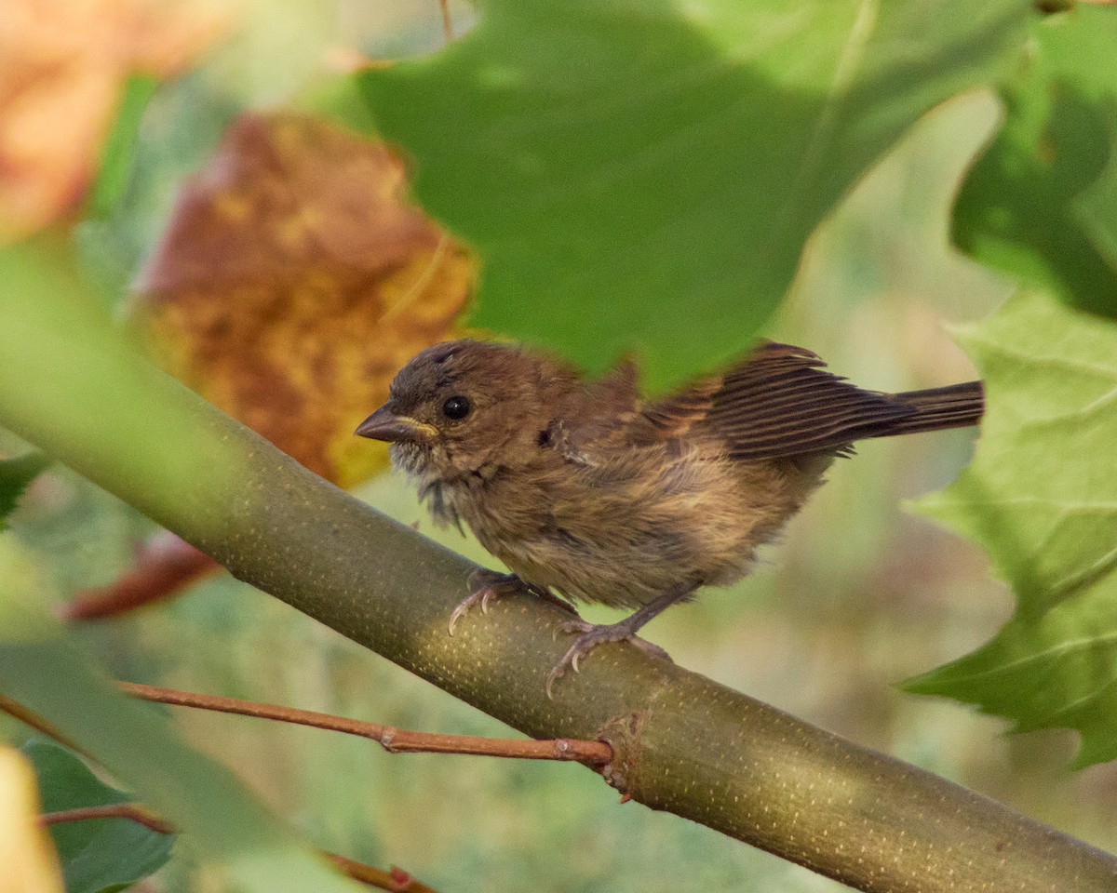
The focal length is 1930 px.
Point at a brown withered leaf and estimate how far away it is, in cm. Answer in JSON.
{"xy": [302, 286], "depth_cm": 37.5}
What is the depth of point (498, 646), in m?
0.328
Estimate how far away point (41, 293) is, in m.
0.192
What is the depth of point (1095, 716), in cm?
30.0
